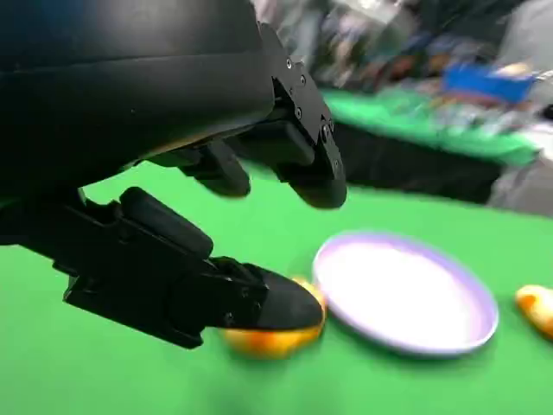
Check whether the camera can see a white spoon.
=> no
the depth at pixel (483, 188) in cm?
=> about 101 cm
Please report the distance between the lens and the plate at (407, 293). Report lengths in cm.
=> about 39 cm
